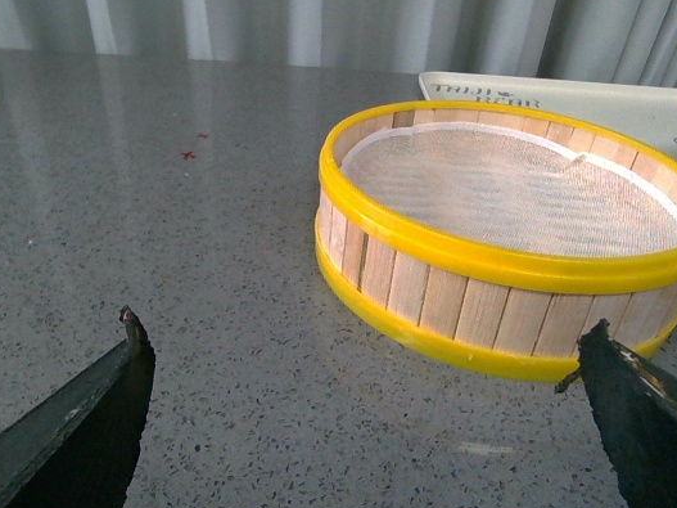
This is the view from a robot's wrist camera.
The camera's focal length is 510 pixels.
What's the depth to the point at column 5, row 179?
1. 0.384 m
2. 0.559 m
1
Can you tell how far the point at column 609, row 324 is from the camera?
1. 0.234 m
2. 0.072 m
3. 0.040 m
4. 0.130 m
1
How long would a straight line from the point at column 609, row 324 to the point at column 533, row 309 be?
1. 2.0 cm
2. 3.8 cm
2
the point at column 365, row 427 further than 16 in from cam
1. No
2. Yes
1
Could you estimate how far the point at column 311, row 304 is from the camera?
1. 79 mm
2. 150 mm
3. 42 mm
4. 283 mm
4
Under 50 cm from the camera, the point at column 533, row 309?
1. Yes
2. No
1
